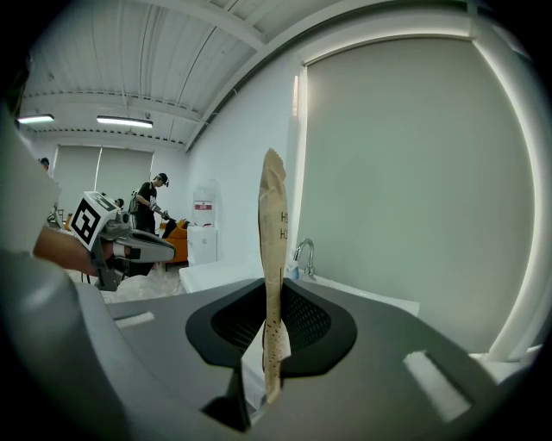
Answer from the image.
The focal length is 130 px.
Q1. Is the tan packet near (272,215) located more distant from the camera compared to point (216,131)?
A) No
B) Yes
A1. A

Q2. Is point (296,138) located more distant from the camera compared to point (216,156)?
A) Yes
B) No
A2. B

Q3. Is point (354,224) located more distant from the camera compared to point (270,120)?
A) No
B) Yes
A3. A

